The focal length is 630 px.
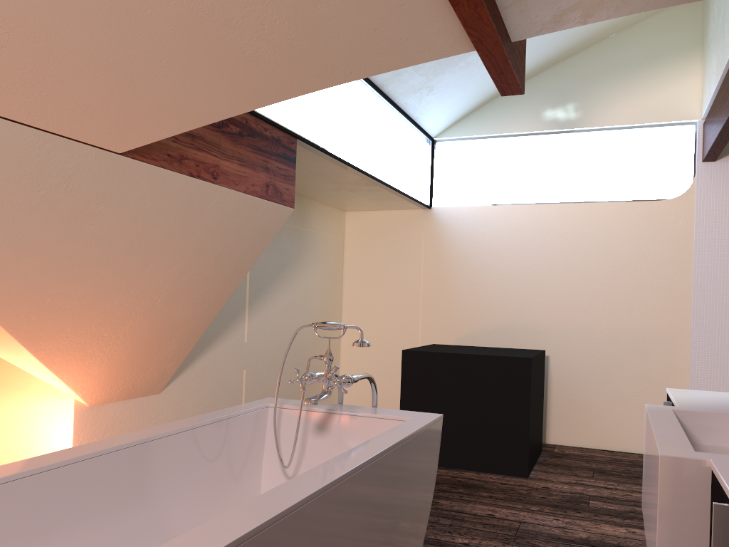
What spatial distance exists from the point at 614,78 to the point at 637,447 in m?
2.87

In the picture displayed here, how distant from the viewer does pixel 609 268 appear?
192 inches

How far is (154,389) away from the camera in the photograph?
3.40 metres

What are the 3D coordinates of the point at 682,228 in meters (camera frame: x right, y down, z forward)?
(2.37, -0.53, 4.70)

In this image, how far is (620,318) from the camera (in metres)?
4.85

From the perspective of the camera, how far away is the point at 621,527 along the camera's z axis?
126 inches

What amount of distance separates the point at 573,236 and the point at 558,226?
14 cm

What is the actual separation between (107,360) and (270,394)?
1.86 m

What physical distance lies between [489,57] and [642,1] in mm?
712

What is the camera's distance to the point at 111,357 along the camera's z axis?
2863mm

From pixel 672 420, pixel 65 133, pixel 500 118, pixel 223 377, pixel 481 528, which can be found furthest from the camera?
pixel 500 118

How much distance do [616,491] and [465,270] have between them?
216 cm

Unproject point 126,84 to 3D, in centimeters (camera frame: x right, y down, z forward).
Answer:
(-67, -61, 178)

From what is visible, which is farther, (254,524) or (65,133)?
(65,133)

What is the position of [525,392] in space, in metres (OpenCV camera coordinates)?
(1.03, 0.60, 4.02)

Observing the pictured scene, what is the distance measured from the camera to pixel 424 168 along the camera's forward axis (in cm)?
540

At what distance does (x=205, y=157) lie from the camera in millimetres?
2503

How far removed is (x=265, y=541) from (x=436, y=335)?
4203 millimetres

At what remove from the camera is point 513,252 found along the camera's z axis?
5.16m

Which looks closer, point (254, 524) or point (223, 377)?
point (254, 524)

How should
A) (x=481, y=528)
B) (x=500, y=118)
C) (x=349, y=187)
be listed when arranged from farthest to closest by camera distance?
1. (x=500, y=118)
2. (x=349, y=187)
3. (x=481, y=528)

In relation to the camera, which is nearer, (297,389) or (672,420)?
(672,420)

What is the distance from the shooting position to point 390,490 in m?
1.97
